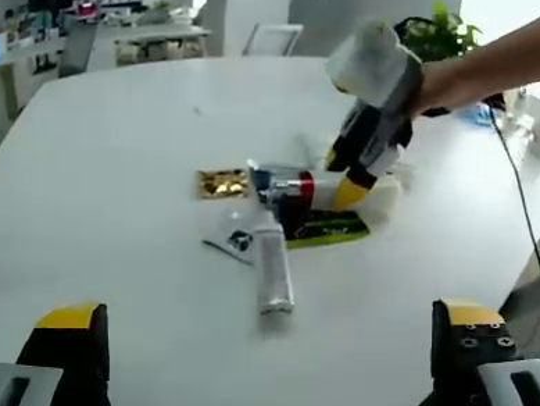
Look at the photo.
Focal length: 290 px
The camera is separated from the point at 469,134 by 0.681 m.
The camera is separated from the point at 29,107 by 0.557 m.
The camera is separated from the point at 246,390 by 0.180 m.
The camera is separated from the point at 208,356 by 0.198 m.
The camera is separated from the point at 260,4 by 2.359 m.
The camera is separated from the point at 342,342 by 0.217 m.
